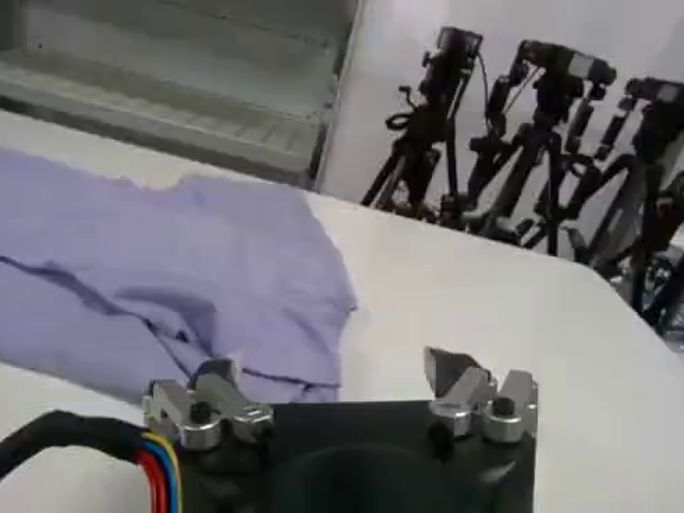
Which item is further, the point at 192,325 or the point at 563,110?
the point at 563,110

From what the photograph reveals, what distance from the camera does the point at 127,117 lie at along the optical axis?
1009 millimetres

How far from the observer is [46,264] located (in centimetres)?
34.5

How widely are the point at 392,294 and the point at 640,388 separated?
0.235 m

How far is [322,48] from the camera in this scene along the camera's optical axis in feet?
4.145

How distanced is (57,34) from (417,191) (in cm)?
110.6

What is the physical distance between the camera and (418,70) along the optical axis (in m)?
1.282

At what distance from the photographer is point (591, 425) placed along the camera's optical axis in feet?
1.150

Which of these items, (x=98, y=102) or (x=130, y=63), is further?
(x=130, y=63)

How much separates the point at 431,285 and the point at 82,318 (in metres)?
0.327

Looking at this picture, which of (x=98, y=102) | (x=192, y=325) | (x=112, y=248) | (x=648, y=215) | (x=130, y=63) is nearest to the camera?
(x=192, y=325)

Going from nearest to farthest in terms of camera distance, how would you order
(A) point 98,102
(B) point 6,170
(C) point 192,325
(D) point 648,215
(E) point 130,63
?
(C) point 192,325 → (B) point 6,170 → (A) point 98,102 → (D) point 648,215 → (E) point 130,63

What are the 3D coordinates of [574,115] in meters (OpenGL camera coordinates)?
(0.591, 0.359, -1.195)

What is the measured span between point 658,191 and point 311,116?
2.983 ft

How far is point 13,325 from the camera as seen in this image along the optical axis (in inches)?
11.20

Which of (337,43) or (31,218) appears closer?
(31,218)

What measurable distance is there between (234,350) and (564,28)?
1.544 m

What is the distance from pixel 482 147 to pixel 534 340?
73.8 centimetres

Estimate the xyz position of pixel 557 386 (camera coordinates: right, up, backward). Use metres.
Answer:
(0.180, -0.108, -0.387)

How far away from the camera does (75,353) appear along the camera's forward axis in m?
0.278

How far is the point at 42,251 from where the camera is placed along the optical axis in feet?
1.184

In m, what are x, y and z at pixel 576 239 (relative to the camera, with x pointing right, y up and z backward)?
(0.675, 0.050, -1.352)

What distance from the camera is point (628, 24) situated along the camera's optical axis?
1429 millimetres
